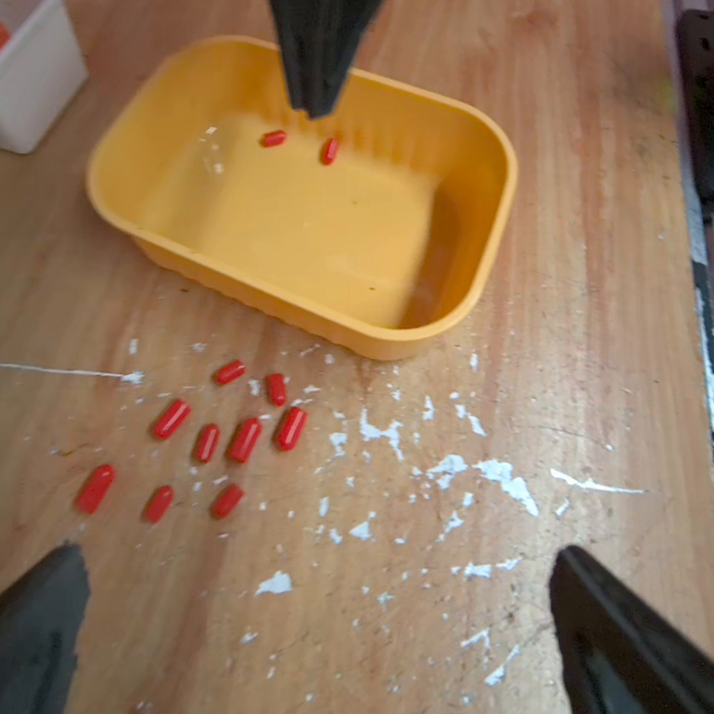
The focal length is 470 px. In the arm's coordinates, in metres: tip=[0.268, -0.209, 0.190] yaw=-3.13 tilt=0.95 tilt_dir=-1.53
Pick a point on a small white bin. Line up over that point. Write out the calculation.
Small white bin: pixel (5, 108)
Where the gripper would land: (325, 566)
Offset right in the picture ≈ -0.222 m
Offset up in the picture ≈ 0.272 m
Picture right, in the arm's axes = (cos(yaw), sin(yaw)) = (cos(-3.13), sin(-3.13)) = (-1.000, -0.012)
Picture up, in the arm's axes = (-sin(yaw), cos(yaw)) = (0.012, -1.000)
Move = offset right × picture right + offset up × picture up = -0.222 × (-1.000, -0.012) + 0.272 × (0.012, -1.000) = (0.225, -0.269) m
New position = tip + move = (0.268, -0.209) + (0.225, -0.269) = (0.493, -0.478) m
Distance to move = √(0.225² + (-0.269)²) = 0.351 m
Already lined up (within 0.02 m)? 0.351 ≥ 0.02, so no
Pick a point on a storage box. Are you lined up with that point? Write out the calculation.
Storage box: pixel (356, 245)
Where the gripper would land: (325, 566)
Offset right in the picture ≈ 0.026 m
Offset up in the picture ≈ 0.188 m
Picture right, in the arm's axes = (cos(yaw), sin(yaw)) = (cos(-3.13), sin(-3.13)) = (-1.000, -0.012)
Picture up, in the arm's axes = (-sin(yaw), cos(yaw)) = (0.012, -1.000)
Move = offset right × picture right + offset up × picture up = 0.026 × (-1.000, -0.012) + 0.188 × (0.012, -1.000) = (-0.024, -0.188) m
New position = tip + move = (0.268, -0.209) + (-0.024, -0.188) = (0.244, -0.397) m
Distance to move = √((-0.024)² + (-0.188)²) = 0.190 m
Lined up (within 0.02 m)? 0.190 ≥ 0.02, so no
